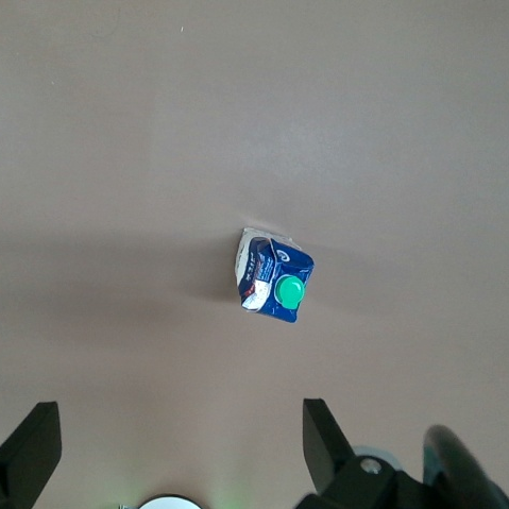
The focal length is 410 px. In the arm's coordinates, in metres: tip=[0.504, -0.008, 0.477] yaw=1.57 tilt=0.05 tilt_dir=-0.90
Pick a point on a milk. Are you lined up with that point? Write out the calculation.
Milk: pixel (273, 278)
Going straight down, the gripper lands at: (211, 248)
Error right in the image ≈ 0.071 m
Error up in the image ≈ -0.007 m
Image right, in the arm's axes = (cos(yaw), sin(yaw)) = (cos(1.57), sin(1.57)) = (0.001, 1.000)
Image up, in the arm's axes = (-sin(yaw), cos(yaw)) = (-1.000, 0.001)
Move = error right × image right + error up × image up = 0.071 × (0.001, 1.000) + (-0.007) × (-1.000, 0.001) = (0.007, 0.071) m
Target = tip + move = (0.504, -0.008) + (0.007, 0.071) = (0.511, 0.063) m
Distance to move = √(0.007² + 0.071²) = 0.071 m
Lined up (within 0.02 m)? 0.071 ≥ 0.02, so no
